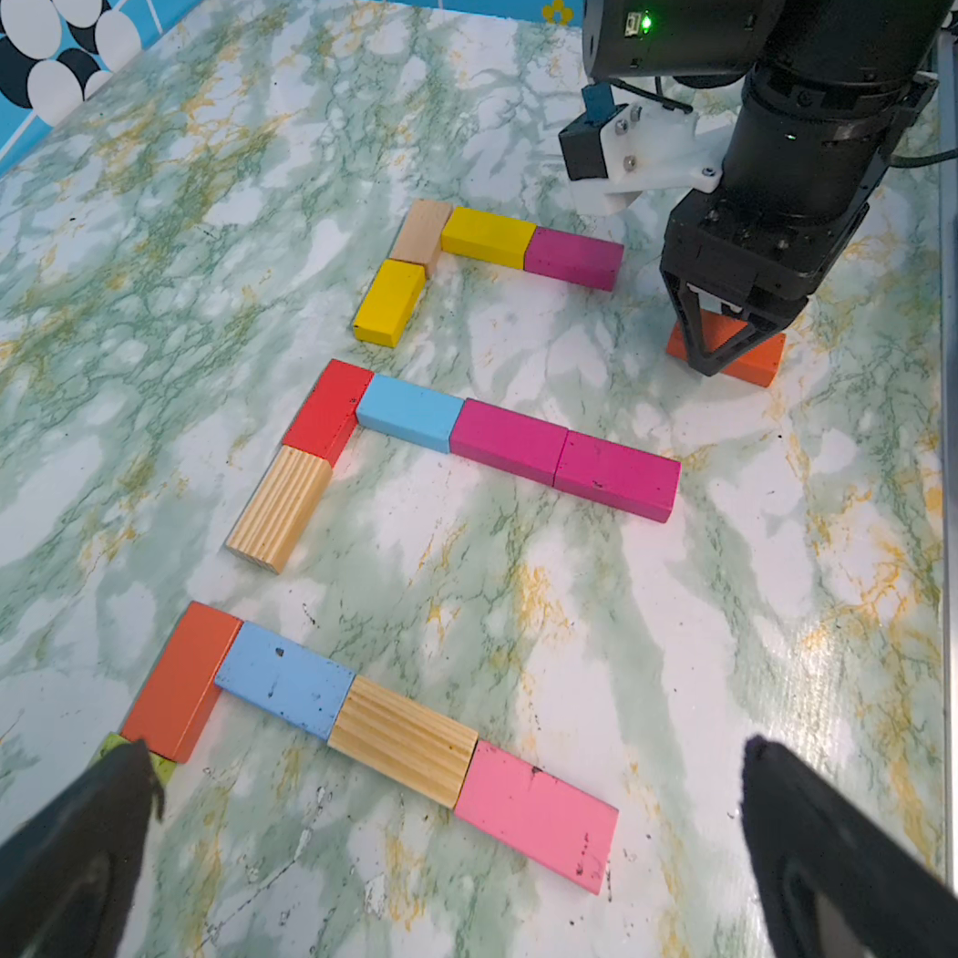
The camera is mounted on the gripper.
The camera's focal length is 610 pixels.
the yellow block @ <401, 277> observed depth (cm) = 40
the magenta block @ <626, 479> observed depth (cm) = 32
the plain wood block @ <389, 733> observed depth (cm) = 26
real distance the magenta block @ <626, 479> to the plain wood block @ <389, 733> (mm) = 163
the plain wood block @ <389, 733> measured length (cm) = 6
